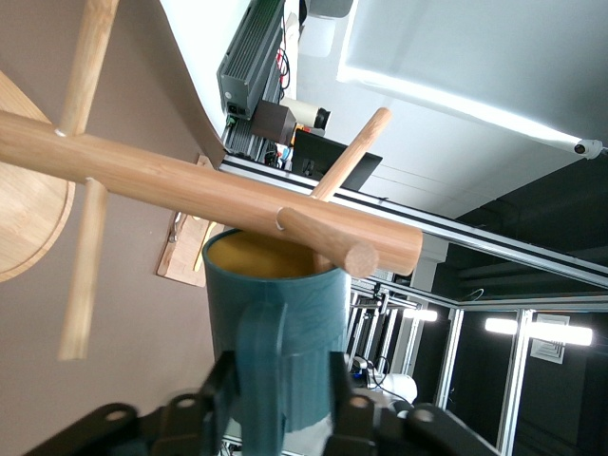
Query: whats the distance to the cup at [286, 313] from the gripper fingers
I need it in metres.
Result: 0.034 metres
